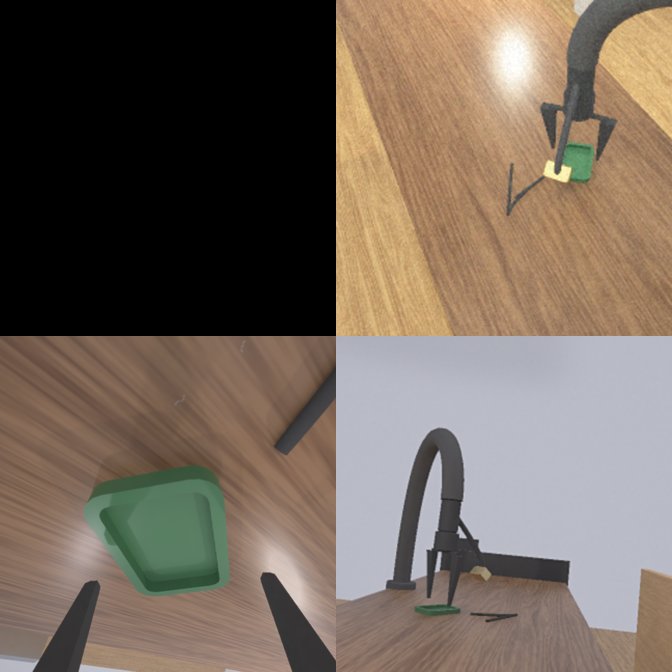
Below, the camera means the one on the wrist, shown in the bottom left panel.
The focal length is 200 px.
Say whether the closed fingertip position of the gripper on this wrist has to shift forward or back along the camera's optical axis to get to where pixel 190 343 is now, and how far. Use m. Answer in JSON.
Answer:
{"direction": "back", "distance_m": 0.046}

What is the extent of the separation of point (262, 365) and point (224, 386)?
1.3 cm

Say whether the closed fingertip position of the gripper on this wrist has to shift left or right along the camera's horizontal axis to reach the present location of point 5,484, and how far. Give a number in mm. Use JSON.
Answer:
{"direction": "left", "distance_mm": 83}

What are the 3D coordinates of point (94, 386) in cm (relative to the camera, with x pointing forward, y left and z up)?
(7.2, 2.5, 4.1)

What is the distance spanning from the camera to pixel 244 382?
0.07 meters

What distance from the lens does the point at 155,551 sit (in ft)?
0.42

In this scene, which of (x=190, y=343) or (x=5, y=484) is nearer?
(x=190, y=343)

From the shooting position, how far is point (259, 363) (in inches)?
2.55

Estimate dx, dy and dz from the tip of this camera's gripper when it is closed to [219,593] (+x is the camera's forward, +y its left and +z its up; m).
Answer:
(0.062, -0.038, -0.036)

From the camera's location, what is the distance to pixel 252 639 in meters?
0.26

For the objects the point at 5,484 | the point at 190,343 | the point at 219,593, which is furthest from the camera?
the point at 219,593

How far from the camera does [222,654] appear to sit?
0.984ft

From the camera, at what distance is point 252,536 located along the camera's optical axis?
0.401 feet

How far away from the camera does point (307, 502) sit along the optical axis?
0.10 m

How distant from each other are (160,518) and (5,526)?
87mm

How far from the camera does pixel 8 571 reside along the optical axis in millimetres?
151

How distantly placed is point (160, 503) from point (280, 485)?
61mm

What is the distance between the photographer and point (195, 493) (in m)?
0.10

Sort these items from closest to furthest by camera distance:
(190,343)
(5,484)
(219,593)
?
1. (190,343)
2. (5,484)
3. (219,593)

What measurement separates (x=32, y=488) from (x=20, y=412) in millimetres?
37

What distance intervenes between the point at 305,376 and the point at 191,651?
341 millimetres

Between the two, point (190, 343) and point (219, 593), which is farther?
point (219, 593)

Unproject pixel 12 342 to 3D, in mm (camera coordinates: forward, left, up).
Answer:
(65, 47, 49)

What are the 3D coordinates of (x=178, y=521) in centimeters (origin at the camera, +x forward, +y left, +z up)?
(11.0, -0.6, -0.9)

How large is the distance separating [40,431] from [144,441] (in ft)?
0.13
